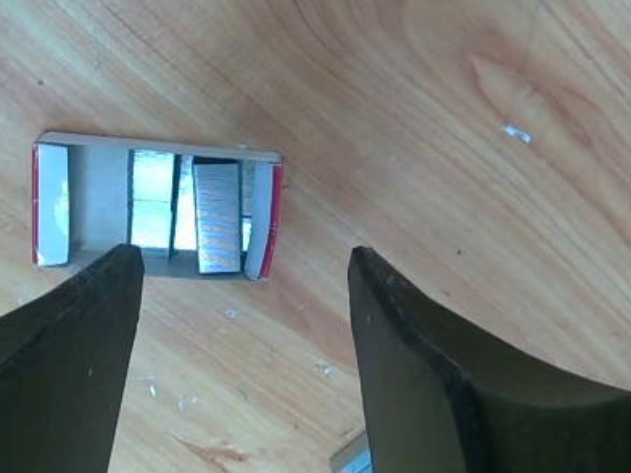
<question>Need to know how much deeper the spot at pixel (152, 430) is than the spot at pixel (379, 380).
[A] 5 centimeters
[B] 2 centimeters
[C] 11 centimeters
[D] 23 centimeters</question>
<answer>[C]</answer>
